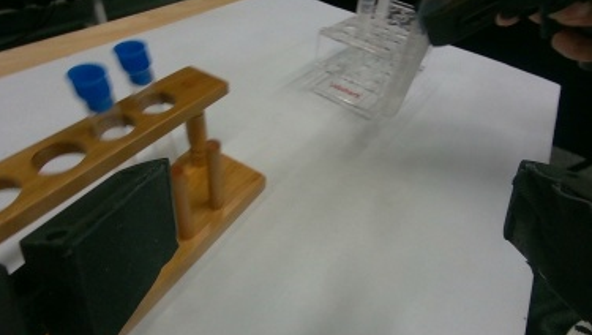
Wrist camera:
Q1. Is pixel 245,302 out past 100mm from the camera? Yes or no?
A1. Yes

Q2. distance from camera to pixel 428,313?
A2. 214mm

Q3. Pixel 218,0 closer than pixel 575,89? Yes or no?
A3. Yes

